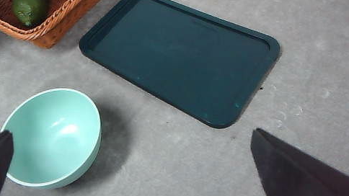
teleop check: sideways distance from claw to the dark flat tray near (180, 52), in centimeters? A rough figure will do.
It comes to 7 centimeters right.
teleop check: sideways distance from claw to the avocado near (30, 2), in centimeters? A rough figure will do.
It comes to 16 centimeters left.
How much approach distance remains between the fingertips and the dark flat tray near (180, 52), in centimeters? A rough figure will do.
Something like 34 centimeters.
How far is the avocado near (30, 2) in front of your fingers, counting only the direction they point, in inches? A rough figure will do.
It's 16 inches.
